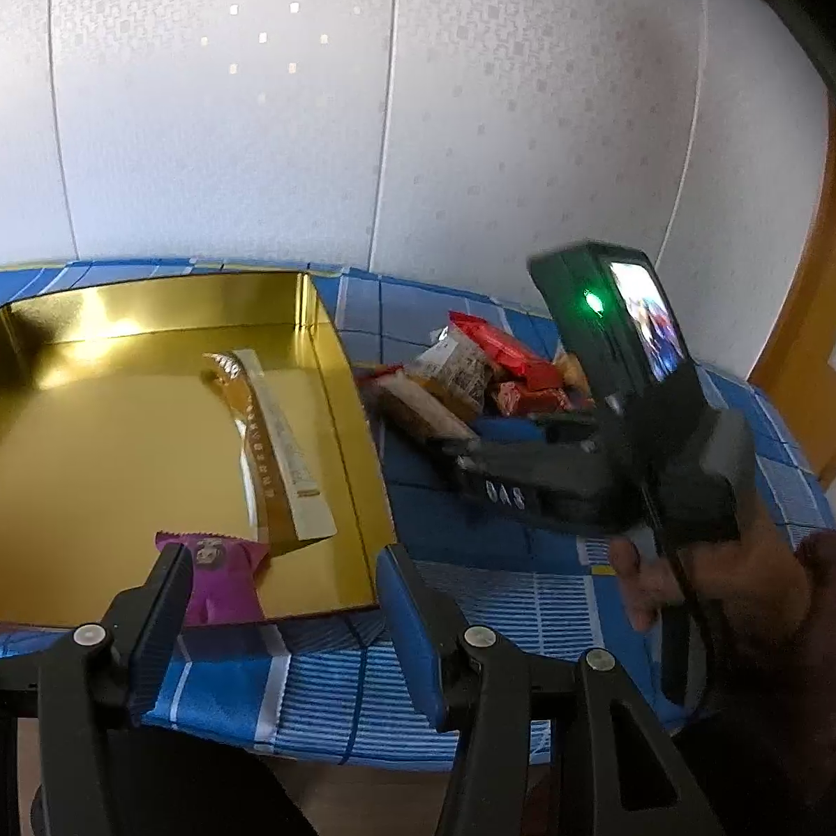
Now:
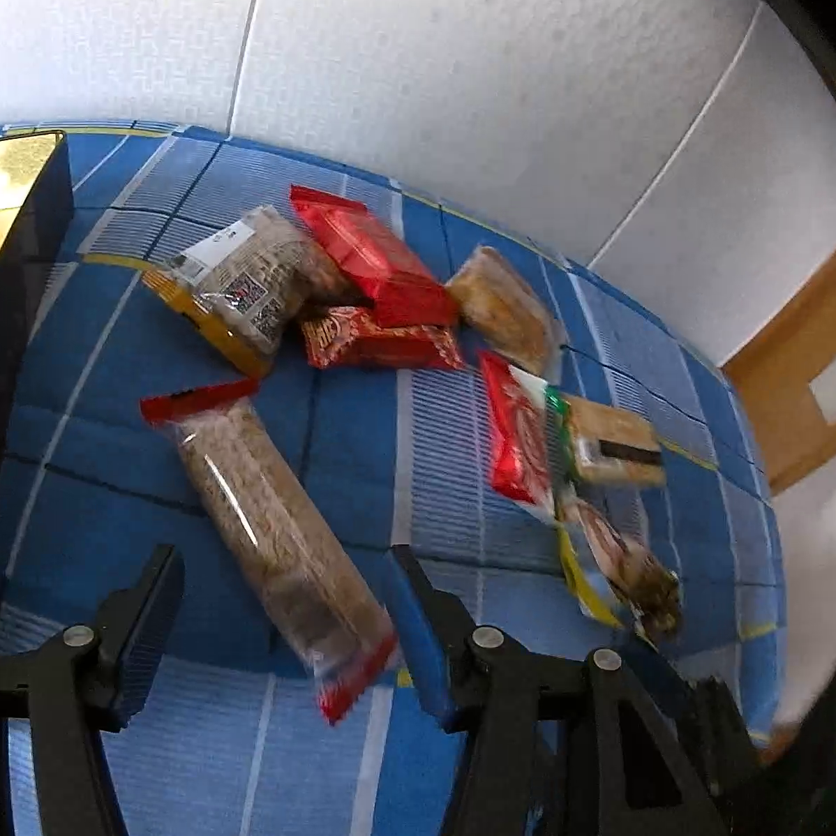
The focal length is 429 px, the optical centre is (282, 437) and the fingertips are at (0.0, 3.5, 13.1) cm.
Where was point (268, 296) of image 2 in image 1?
[475, 378]
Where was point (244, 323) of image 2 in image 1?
[465, 395]
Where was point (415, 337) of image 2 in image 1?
[547, 395]
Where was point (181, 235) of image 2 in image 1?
[393, 348]
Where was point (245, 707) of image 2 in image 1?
[525, 591]
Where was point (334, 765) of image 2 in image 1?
[577, 620]
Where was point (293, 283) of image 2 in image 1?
[485, 370]
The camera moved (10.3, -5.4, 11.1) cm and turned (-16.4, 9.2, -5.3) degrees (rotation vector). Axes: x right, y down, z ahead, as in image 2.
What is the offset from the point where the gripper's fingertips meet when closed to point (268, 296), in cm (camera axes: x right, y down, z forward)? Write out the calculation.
Match in image 1: (475, 378)
Lens distortion: too large to triangulate
Depth by eye ≈ 16.4 cm
Right of the camera ≈ -0.6 cm
Down from the camera ≈ -5.6 cm
From the fingertips = (right, down, depth) - fingertips = (-0.6, -5.6, 16.4) - (0.0, 3.5, 13.1) = (-0.6, -9.1, 3.3) cm
Would closing now pinch that exact spot? no
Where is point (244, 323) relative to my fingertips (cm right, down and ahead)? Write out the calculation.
Match in image 1: (465, 395)
Lens distortion: too large to triangulate
Depth by eye ≈ 16.4 cm
Right of the camera = (x - centre x) × depth / focal length = (244 - 282) × 16.4 / 429 = -1.5 cm
Down from the camera = (y - centre y) × depth / focal length = (323 - 437) × 16.4 / 429 = -4.4 cm
From the fingertips = (right, down, depth) - fingertips = (-1.5, -4.4, 16.4) - (0.0, 3.5, 13.1) = (-1.5, -7.9, 3.3) cm
Would closing now pinch that exact spot? no
